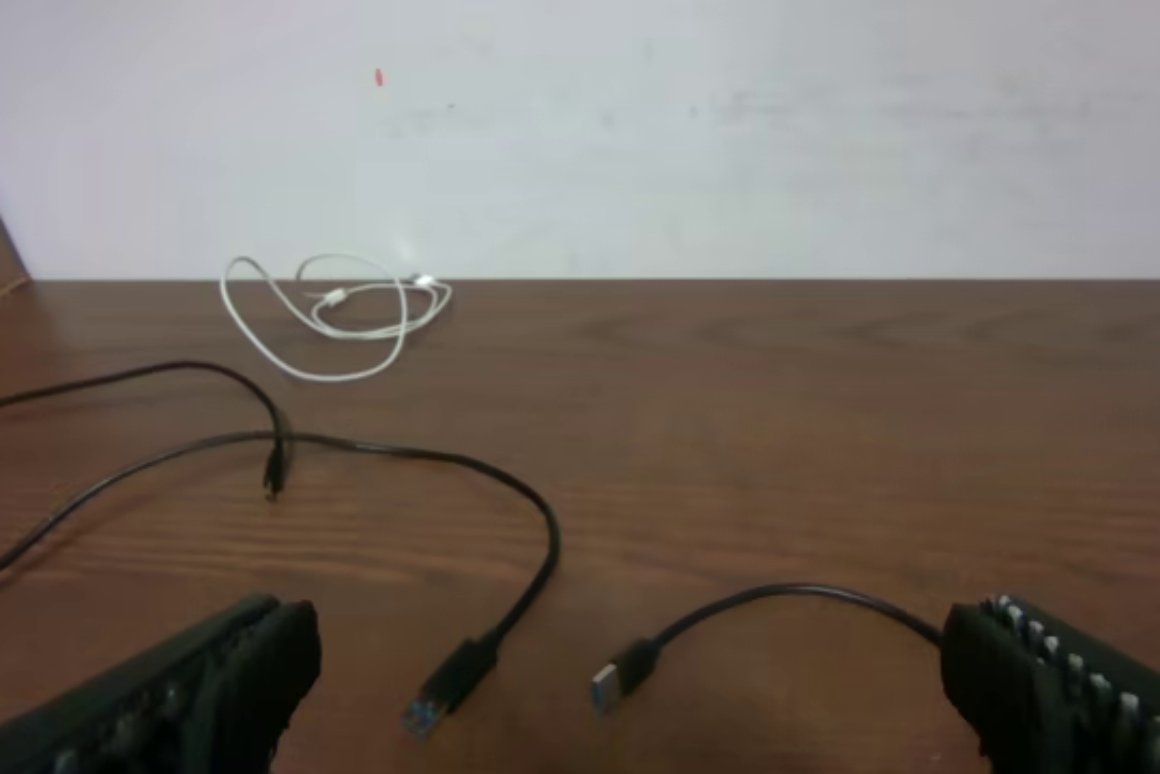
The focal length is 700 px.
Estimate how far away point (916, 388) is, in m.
0.460
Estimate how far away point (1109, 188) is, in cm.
57.0
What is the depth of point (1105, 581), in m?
0.316
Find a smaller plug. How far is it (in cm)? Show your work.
Position in the image: (628, 667)
Edges: (594, 703), (655, 642)
Apparent size = sqrt((655 - 594)^2 + (703 - 642)^2) = 86 px
Actual size: about 3.5 cm
Distance from the camera = focal length * actual size / apparent size = 700 * 3.5 / 86 = 28.5 cm
